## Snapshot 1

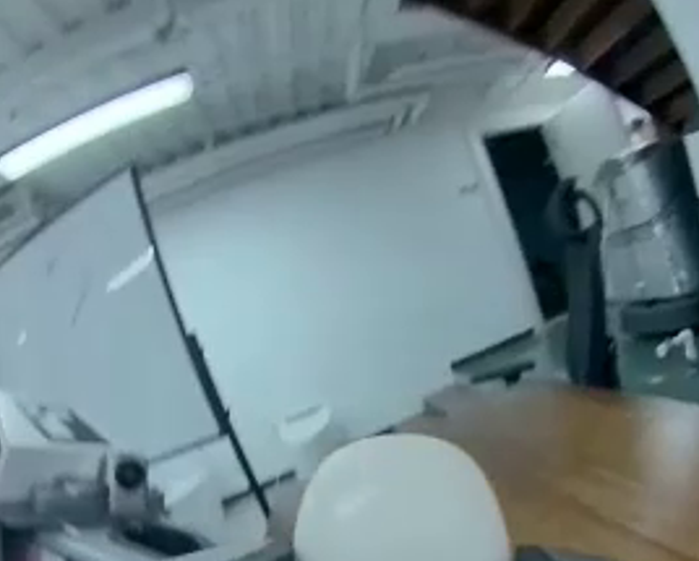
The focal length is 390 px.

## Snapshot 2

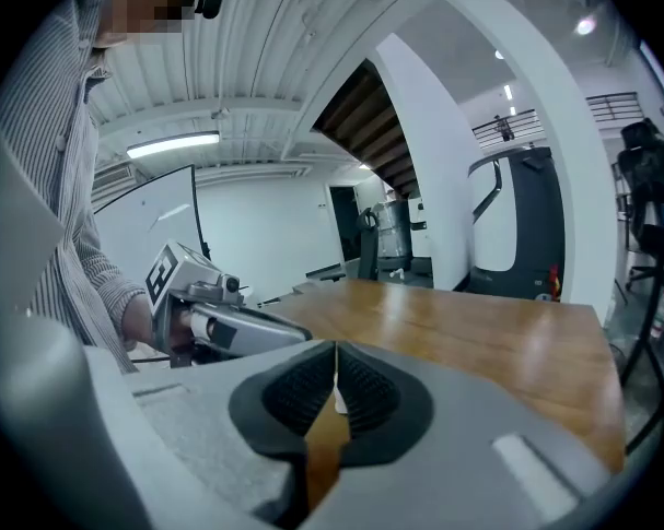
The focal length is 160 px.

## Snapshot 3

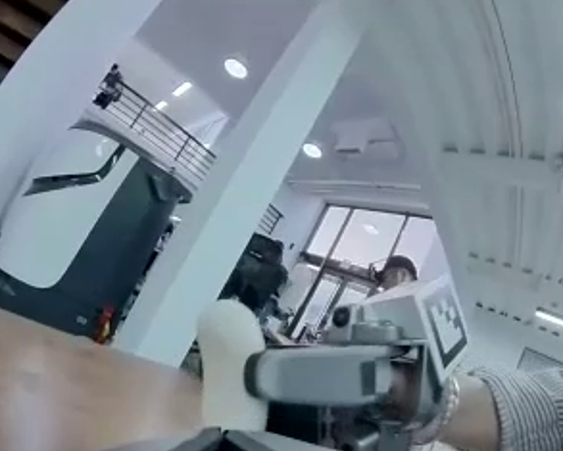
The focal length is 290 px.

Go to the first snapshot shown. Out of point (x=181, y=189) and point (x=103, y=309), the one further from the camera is point (x=181, y=189).
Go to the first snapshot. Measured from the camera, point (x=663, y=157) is 1.65 meters away.
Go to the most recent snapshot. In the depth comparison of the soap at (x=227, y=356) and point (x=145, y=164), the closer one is the soap at (x=227, y=356).
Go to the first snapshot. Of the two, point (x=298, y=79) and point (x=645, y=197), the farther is point (x=298, y=79).
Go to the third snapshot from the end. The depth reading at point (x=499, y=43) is 2.87 meters.
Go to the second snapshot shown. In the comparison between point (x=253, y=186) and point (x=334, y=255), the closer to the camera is point (x=253, y=186).
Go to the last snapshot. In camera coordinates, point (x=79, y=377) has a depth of 0.31 meters.
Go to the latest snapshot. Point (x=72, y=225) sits 1.05 meters from the camera.
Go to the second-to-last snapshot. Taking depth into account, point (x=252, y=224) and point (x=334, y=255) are 1.85 meters apart.
